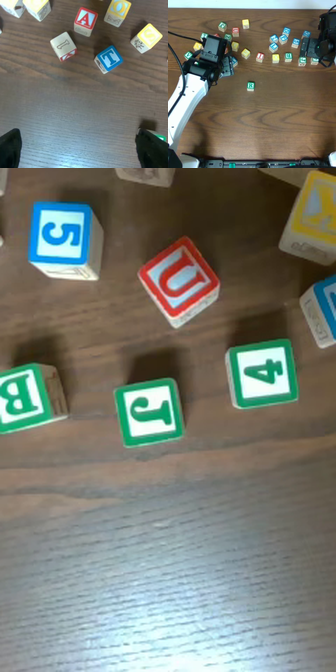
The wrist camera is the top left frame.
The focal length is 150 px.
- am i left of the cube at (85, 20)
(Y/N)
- Y
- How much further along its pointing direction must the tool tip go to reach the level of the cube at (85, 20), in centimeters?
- roughly 17.7 centimeters
